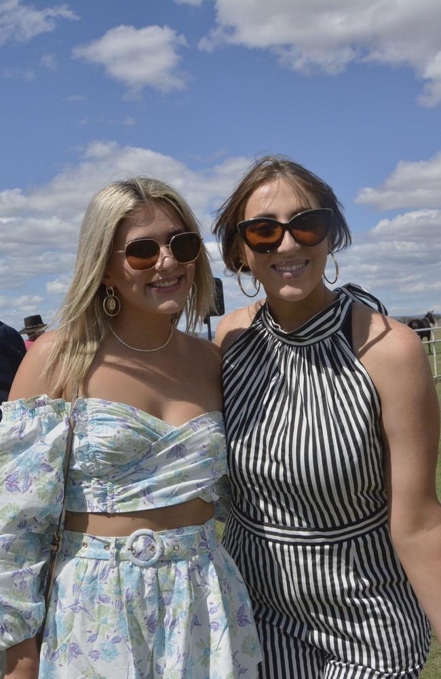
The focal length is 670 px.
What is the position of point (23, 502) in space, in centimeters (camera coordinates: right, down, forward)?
(-62, 51, 211)

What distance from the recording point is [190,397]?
248 cm

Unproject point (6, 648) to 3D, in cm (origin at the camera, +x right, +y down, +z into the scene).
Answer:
(-69, 99, 215)

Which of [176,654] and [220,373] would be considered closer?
[176,654]

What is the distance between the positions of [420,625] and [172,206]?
1775 mm

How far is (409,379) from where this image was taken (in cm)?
222

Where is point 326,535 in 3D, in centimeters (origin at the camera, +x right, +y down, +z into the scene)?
(38, 70, 240)

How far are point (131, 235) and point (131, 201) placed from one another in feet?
0.41

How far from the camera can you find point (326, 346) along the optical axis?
2.46m

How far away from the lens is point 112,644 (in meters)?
2.08

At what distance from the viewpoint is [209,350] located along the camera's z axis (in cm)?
284

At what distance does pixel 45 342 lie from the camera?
234 cm

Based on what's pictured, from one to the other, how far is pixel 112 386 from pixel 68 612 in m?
0.74

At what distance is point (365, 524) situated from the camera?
94.7 inches

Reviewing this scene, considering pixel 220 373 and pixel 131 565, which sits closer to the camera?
pixel 131 565

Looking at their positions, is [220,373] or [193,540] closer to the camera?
[193,540]

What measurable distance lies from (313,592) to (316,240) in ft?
4.15

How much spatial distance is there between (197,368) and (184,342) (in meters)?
0.14

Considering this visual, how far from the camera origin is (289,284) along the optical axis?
242 cm

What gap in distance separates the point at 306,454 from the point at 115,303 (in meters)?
0.87

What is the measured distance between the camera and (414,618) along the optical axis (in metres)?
2.42
